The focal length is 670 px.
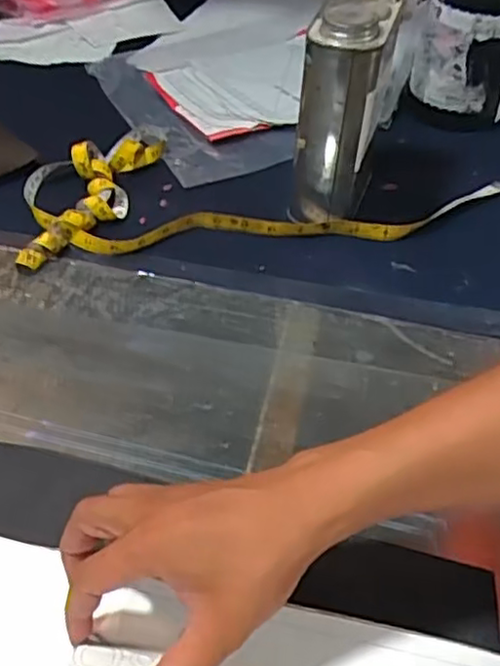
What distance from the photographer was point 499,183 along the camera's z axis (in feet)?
2.174

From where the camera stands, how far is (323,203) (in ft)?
1.955

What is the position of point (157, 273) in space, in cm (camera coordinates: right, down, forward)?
(-7.9, -5.1, 56.7)

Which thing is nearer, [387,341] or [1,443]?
[1,443]

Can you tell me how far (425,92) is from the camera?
0.714 m

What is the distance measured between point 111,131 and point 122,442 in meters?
0.389

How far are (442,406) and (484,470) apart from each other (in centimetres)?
3.7

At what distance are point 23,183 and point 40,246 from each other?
94mm

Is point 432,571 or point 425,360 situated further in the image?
point 425,360

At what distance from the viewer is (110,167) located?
629 millimetres

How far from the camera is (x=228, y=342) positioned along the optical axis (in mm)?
526

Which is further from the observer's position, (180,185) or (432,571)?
(180,185)

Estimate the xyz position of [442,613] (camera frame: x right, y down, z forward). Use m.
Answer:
(0.109, 0.159, 0.396)

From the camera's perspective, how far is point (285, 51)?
2.701 feet

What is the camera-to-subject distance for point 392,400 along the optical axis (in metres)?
0.499

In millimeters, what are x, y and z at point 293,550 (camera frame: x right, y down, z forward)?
(21, 105, 329)

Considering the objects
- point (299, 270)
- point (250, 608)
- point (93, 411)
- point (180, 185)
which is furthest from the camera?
point (180, 185)

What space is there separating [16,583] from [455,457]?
0.846ft

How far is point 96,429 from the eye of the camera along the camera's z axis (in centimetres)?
46.7

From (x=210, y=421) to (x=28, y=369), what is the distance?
0.144m

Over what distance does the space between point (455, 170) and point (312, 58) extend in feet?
0.761

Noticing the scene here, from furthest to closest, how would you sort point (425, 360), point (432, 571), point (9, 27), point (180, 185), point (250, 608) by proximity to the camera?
1. point (9, 27)
2. point (180, 185)
3. point (425, 360)
4. point (432, 571)
5. point (250, 608)

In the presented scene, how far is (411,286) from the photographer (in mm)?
574
